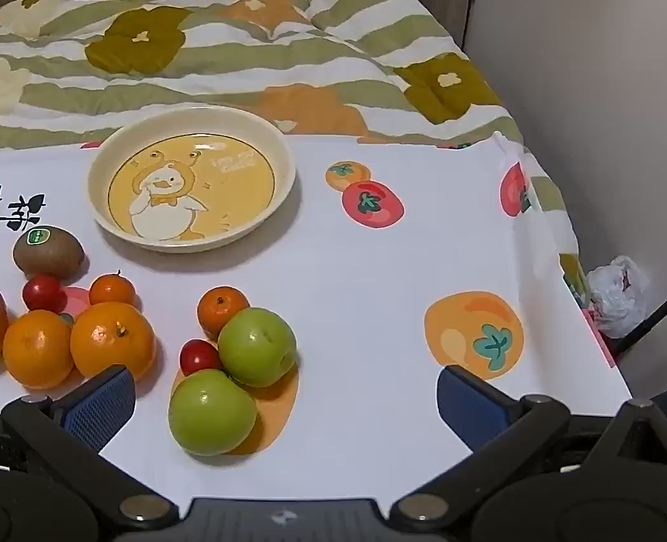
Operator: Which is farther out, the white printed cloth at (371, 274) or the spot at pixel (483, 455)?
Robot: white printed cloth at (371, 274)
Operator: I need to know if the empty cream duck-print plate at (191, 188) is closer than 70 centimeters to the camera.
Robot: yes
Operator: How far away from the viewer does the kiwi at (48, 250) sit in cm? Digits only.
Robot: 33.6
